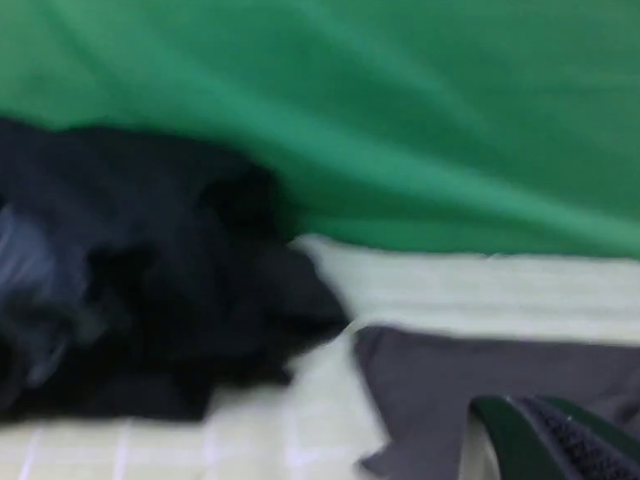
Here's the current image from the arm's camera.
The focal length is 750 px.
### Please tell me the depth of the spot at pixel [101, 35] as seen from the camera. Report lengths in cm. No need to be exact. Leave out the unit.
56

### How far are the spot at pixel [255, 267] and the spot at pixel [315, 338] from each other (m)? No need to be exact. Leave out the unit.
0.07

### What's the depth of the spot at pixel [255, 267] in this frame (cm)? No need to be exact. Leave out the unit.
50

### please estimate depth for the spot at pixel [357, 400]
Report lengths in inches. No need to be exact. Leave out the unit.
18

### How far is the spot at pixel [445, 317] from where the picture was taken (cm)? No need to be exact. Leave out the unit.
58

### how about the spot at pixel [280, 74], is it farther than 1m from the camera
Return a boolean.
False

